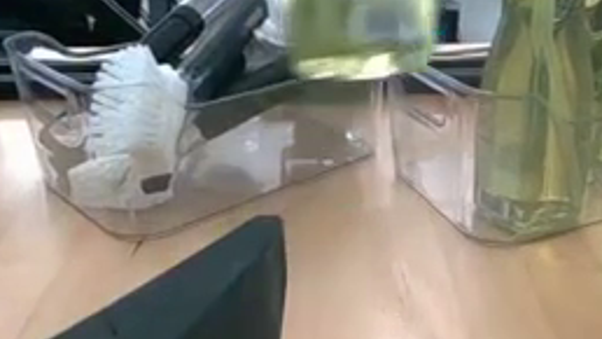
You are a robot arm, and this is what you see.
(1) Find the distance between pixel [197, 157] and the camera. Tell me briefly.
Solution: Around 523 mm.
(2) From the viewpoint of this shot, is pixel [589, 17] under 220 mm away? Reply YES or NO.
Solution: NO
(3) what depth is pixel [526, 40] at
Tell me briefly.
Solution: It's roughly 461 mm from the lens.
